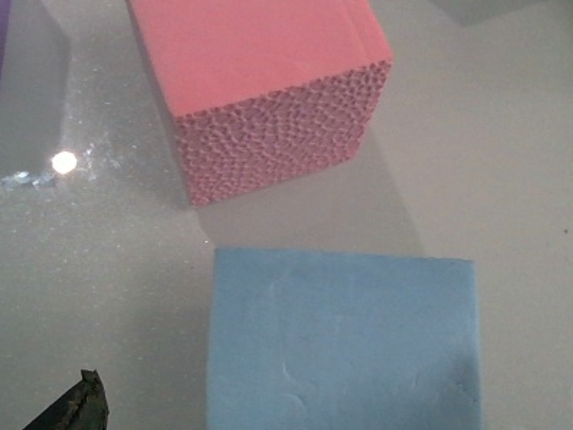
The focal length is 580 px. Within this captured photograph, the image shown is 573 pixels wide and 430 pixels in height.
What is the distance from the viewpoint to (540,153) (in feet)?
0.715

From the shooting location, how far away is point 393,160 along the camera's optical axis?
0.212 meters

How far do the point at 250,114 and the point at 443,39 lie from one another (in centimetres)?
11.8

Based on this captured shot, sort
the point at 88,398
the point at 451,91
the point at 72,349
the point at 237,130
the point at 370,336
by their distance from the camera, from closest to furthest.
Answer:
the point at 88,398
the point at 370,336
the point at 237,130
the point at 72,349
the point at 451,91

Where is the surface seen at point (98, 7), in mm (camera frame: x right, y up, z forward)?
(-72, 80, 224)

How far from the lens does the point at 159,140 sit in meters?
0.206

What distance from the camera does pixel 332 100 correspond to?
157mm

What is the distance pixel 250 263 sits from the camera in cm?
12.6

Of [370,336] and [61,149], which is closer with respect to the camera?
[370,336]

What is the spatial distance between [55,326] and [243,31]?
0.108 m

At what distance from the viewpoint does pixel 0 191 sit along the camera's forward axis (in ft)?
0.637

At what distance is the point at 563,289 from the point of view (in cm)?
19.9

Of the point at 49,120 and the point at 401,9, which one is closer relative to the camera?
the point at 49,120

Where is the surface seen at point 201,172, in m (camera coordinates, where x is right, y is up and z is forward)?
(-0.025, 0.012, 0.169)

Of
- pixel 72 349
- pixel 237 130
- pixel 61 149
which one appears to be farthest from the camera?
pixel 61 149

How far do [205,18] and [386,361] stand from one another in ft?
0.312

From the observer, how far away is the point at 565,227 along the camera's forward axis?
0.208m

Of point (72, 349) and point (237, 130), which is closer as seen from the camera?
point (237, 130)

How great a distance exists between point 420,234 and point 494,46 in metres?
0.088

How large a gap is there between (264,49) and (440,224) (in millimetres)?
94

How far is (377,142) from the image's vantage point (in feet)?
0.701

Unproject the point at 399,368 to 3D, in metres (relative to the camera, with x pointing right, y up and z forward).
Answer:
(0.023, -0.032, 0.118)

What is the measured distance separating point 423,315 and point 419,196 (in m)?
0.090
